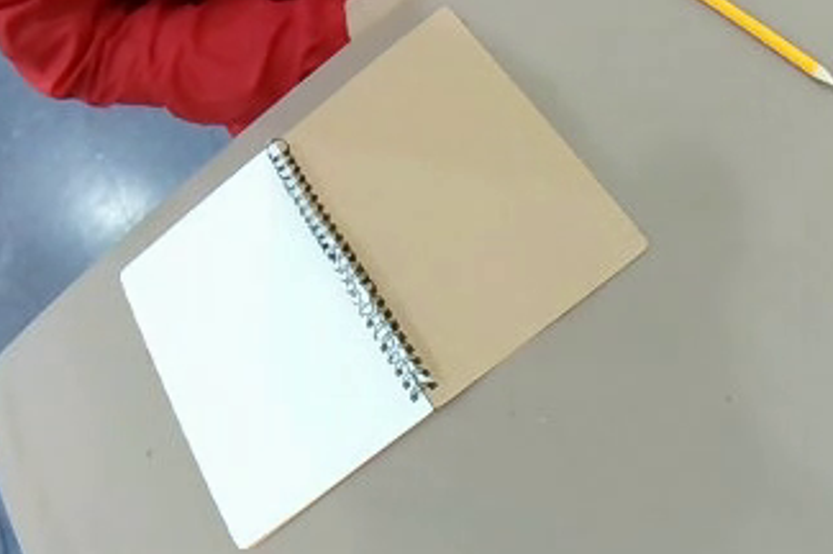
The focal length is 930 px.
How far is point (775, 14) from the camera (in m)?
0.485
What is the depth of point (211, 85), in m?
0.624
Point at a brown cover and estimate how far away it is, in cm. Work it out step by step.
Position in the image: (465, 193)
Opposite edges: (370, 271), (548, 124)
Apparent size = sqrt((548 - 370)^2 + (271 - 124)^2) = 231 px
Physical size: about 12.9 cm
Depth = focal length * physical size / apparent size = 930 * 12.9 / 231 = 51.9 cm
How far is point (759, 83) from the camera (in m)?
0.476
